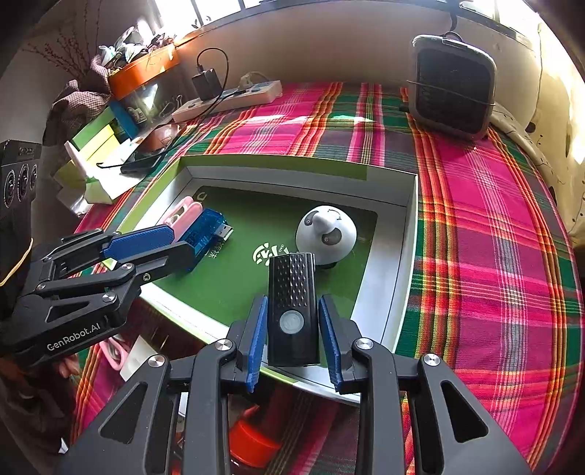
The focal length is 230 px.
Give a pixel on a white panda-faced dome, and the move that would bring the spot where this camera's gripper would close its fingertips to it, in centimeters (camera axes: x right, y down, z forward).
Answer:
[325,235], offset (2.0, -4.2, 1.1)

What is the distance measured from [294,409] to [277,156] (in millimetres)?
184

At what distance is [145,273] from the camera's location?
109mm

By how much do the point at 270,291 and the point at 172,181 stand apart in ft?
0.61

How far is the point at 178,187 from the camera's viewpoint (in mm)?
233

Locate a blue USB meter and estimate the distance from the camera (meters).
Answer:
(205, 234), 0.175 meters

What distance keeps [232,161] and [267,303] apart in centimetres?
14.6

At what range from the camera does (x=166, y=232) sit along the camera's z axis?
0.16 metres

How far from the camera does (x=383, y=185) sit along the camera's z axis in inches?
6.12

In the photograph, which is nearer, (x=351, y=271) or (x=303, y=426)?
(x=303, y=426)

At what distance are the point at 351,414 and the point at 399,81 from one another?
52.2 centimetres

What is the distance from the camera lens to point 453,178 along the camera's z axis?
176 mm

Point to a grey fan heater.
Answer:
(451, 85)

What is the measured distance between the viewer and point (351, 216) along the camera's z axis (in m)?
0.17

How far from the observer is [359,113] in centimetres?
27.2

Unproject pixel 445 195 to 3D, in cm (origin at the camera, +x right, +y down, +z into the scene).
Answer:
(14.0, -4.5, 16.6)

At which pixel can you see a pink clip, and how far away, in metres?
(182, 216), 0.187 metres

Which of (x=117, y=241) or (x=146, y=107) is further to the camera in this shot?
(x=146, y=107)

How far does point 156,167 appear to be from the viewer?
0.984 feet

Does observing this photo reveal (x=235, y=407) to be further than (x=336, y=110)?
No

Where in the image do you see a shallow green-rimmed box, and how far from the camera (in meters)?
[387,292], 0.132 meters

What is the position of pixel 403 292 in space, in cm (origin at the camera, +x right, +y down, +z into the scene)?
(5.9, 2.5, 10.7)
